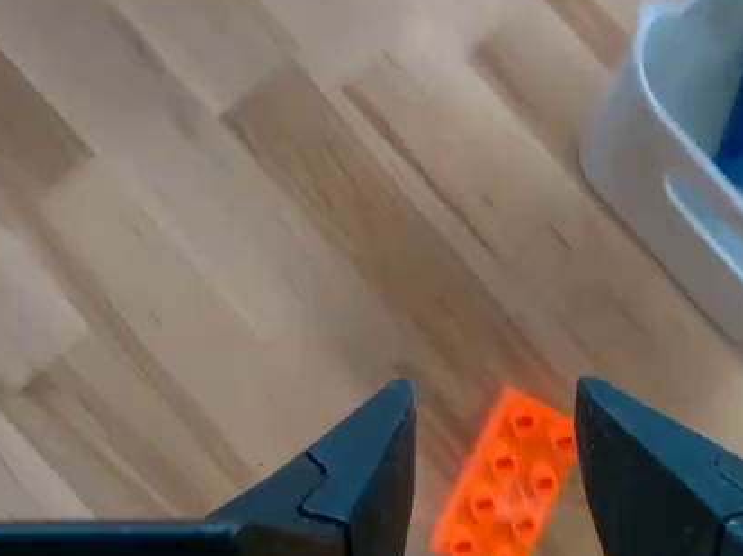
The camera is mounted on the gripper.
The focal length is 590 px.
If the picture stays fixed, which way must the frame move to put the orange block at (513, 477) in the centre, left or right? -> right
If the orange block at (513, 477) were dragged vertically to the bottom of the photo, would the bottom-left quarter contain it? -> no
